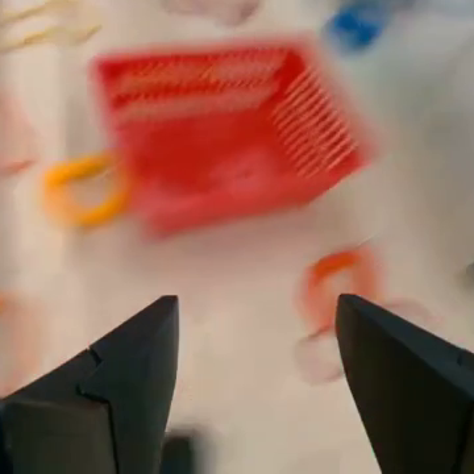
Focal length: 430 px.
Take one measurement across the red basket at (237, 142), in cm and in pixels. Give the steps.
True size ≈ 11.5 cm
Edges: (218, 46), (253, 213)
Apparent size = √((253 - 218)² + (213 - 46)²) = 171 px
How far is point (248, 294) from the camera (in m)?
0.27
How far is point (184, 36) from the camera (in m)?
0.36
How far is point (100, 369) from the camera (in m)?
0.07
